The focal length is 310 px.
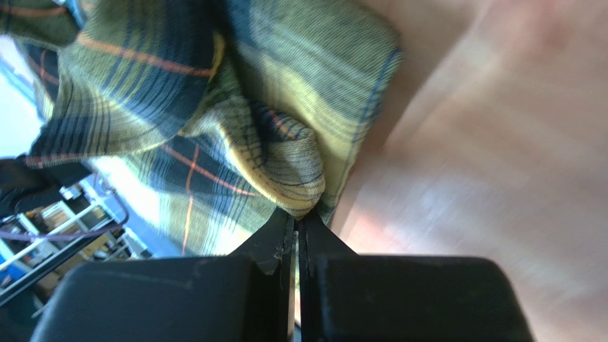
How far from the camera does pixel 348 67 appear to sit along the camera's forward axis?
93mm

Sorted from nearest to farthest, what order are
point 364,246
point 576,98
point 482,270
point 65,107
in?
point 482,270, point 576,98, point 65,107, point 364,246

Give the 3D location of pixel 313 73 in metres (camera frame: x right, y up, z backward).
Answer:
(0.004, 0.032, -0.100)

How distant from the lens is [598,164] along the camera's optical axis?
0.078 m

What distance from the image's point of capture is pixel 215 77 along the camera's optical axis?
11.8cm

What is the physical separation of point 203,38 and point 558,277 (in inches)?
5.86

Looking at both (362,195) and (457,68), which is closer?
(457,68)

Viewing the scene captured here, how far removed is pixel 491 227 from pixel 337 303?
0.334 ft

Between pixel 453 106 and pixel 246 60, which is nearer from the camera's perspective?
pixel 453 106

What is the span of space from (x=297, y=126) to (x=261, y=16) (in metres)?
0.039

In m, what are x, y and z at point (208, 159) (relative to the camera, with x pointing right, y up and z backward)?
(-0.046, 0.005, -0.154)

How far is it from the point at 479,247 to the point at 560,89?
67mm

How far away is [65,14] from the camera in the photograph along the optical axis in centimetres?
14.6

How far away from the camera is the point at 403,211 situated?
0.437 ft

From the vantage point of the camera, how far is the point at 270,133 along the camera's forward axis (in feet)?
0.388

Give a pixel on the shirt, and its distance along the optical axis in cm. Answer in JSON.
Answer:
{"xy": [235, 107], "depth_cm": 11.8}

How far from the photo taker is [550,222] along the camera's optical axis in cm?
9.5

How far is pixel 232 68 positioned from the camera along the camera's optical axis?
119mm
